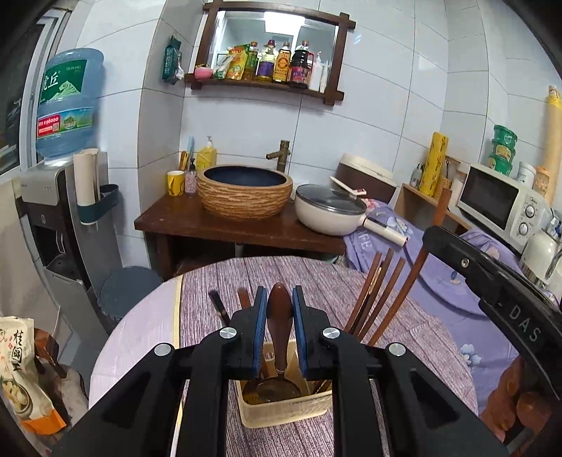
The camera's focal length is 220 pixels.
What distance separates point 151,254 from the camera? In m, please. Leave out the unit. 0.83
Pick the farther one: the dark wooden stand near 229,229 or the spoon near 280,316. dark wooden stand
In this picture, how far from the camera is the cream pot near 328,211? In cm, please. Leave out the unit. 71
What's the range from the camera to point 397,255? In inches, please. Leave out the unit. 28
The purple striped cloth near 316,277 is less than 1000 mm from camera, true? Yep.
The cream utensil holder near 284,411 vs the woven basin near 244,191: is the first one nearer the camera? Yep.
